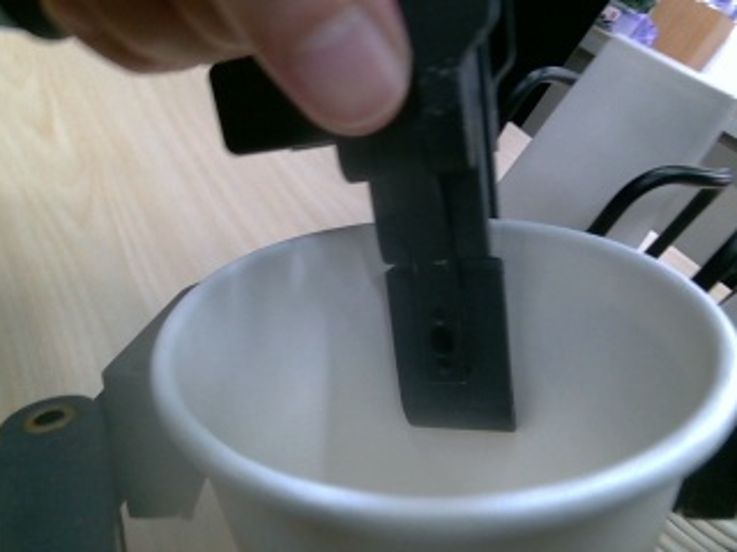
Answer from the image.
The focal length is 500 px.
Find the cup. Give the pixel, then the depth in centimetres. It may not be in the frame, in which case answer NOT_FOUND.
<321, 346>, 10 cm

